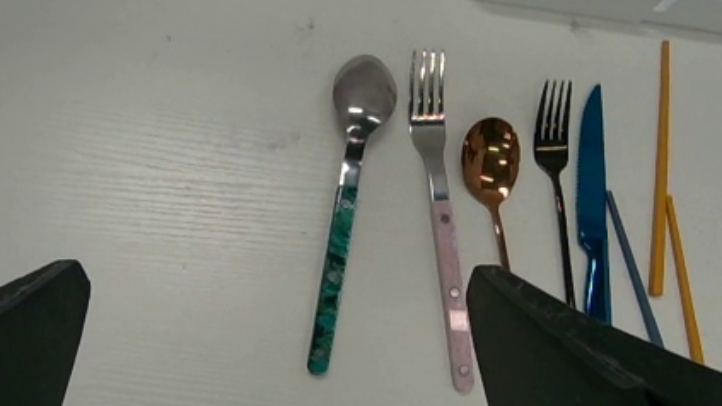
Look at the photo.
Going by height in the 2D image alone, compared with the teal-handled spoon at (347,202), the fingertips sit lower.
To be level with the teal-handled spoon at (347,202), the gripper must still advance 177 mm.
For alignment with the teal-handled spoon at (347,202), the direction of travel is right.
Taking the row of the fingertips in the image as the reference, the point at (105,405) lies below it.
